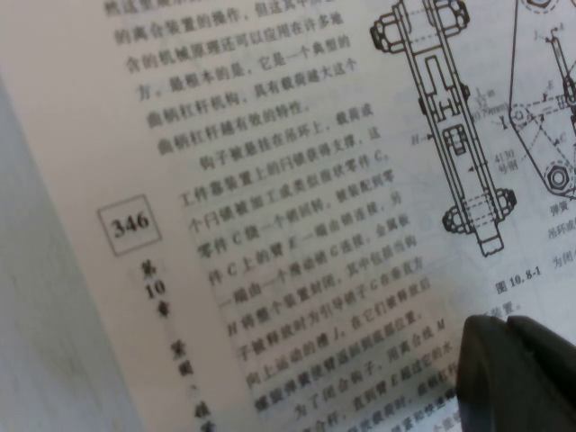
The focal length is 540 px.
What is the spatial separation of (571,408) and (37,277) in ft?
0.275

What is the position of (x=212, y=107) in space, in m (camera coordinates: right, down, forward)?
(-0.013, -0.022, 0.101)

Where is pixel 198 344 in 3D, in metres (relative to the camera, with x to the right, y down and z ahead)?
(-0.015, 0.022, 0.098)

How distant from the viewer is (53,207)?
0.090m

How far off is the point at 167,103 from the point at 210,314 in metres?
0.039

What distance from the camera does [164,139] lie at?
0.319 ft

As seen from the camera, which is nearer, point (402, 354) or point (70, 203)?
point (70, 203)

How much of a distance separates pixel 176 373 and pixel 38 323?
0.96 inches

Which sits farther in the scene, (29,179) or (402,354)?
(402,354)

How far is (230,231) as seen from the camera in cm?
10.1

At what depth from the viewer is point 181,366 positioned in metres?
0.097

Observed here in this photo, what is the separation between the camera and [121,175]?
0.094 m

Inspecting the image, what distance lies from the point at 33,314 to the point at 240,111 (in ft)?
0.166

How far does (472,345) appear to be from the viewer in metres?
0.105

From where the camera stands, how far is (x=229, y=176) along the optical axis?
0.333 ft

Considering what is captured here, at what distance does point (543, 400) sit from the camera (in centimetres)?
7.9

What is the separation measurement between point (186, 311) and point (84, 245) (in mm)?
21

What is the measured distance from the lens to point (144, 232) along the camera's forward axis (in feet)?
0.312

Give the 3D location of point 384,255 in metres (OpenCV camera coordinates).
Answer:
(0.021, 0.006, 0.114)
